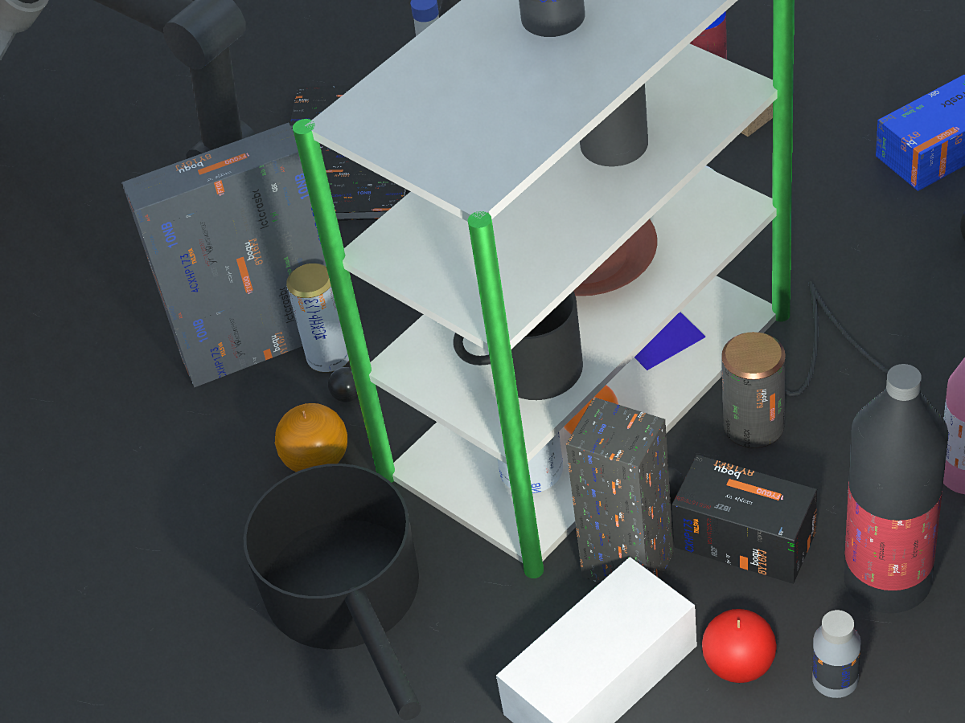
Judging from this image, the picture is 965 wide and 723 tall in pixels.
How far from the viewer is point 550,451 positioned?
2.012 m

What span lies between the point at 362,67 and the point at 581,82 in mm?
902

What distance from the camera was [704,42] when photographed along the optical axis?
2.406m

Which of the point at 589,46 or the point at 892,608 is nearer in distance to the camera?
the point at 589,46

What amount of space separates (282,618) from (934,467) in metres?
0.667

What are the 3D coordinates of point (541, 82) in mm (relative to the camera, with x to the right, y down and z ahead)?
(53, -252, 1732)

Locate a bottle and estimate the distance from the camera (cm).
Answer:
(894, 496), 177.8 cm

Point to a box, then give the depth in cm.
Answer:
[925,136], 228.4 cm

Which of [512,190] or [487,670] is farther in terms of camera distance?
[487,670]

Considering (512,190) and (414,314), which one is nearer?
(512,190)

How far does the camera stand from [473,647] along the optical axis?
194.7 centimetres

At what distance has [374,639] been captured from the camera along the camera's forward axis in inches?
72.29

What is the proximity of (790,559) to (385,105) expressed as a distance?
0.615 m

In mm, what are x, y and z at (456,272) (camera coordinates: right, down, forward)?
(-25, -84, 1818)

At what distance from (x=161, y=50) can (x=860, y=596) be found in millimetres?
1288

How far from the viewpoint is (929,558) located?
73.80 inches

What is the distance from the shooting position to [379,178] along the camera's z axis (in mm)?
2409

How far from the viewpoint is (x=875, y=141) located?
7.791 feet

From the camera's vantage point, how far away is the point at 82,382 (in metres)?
2.251
